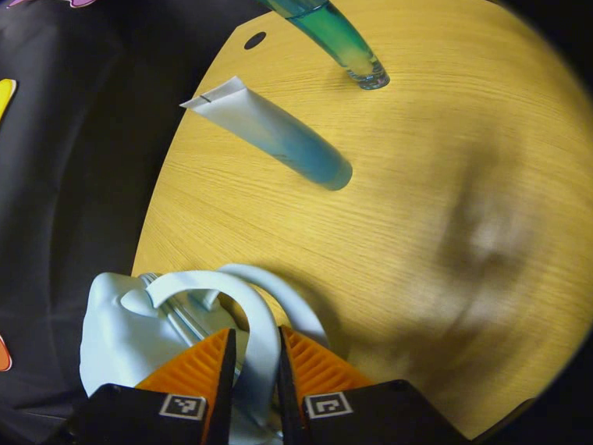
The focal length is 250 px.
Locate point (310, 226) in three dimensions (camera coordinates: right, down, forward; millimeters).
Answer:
(11, 3, 206)

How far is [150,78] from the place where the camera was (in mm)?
340

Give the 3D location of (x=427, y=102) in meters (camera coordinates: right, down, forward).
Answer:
(0.112, -0.109, 0.162)

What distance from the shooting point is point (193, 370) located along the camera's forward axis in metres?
0.08

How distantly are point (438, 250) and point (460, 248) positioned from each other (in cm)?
1.6

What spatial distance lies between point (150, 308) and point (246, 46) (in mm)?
474

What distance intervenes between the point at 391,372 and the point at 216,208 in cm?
26.2

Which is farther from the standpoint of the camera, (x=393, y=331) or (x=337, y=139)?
(x=337, y=139)

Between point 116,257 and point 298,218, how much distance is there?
1.361 feet

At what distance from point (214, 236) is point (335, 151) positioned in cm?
18.3

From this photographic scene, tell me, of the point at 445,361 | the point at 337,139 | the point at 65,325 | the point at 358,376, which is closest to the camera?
the point at 358,376

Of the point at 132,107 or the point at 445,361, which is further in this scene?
the point at 132,107

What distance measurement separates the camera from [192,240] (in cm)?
30.6

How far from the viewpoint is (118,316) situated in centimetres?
13.1

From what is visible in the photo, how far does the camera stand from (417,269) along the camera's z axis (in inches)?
5.84

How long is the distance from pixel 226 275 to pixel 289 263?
70 mm

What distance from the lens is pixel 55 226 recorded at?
0.29m

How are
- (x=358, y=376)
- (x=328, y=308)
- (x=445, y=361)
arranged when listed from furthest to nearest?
(x=328, y=308) → (x=445, y=361) → (x=358, y=376)

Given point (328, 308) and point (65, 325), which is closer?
point (328, 308)

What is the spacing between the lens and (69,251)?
317 mm

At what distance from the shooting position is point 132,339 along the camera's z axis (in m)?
0.12

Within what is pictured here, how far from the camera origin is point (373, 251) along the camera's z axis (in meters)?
0.17

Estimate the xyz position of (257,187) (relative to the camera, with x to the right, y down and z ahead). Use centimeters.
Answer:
(-3.9, -4.1, 25.2)
